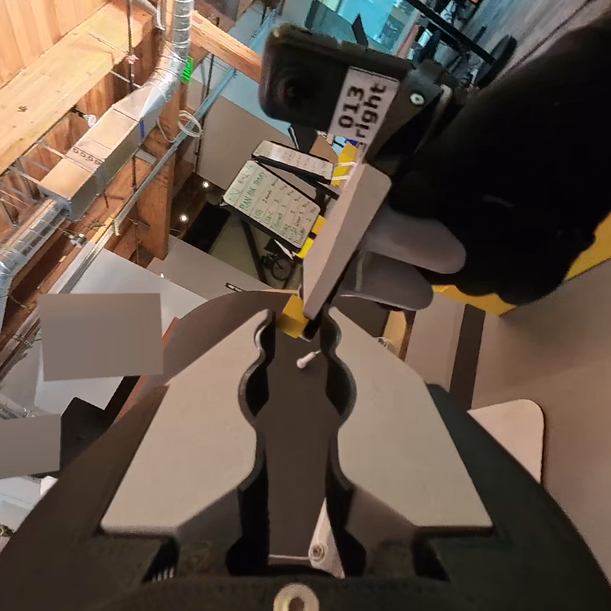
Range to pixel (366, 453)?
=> 73 mm.
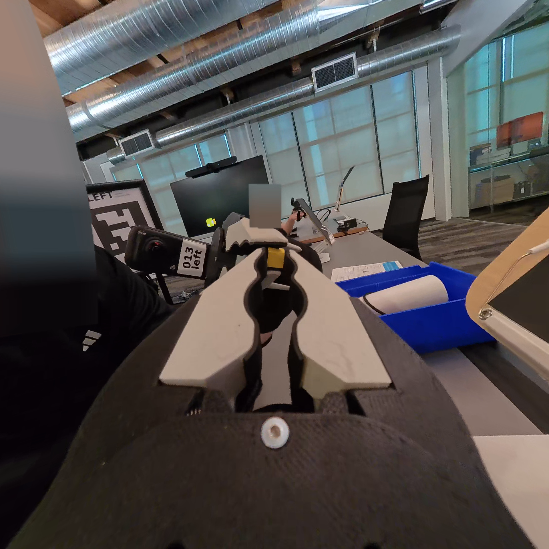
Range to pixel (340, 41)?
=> 3315 mm.
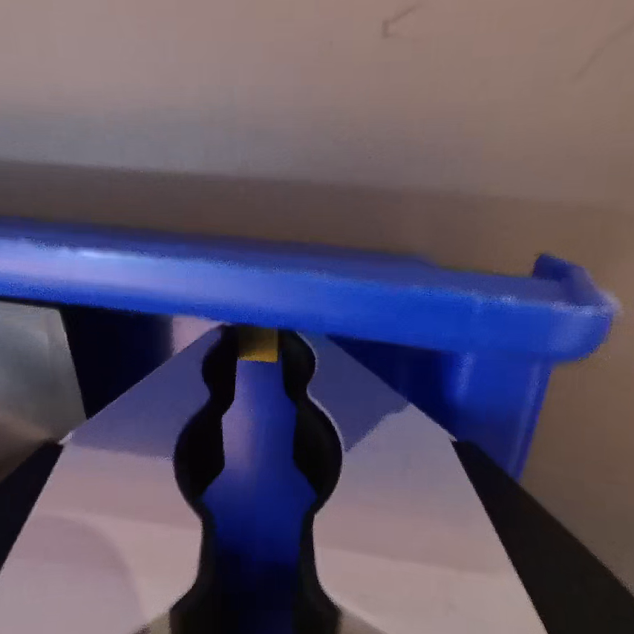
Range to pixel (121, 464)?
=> 86 mm.
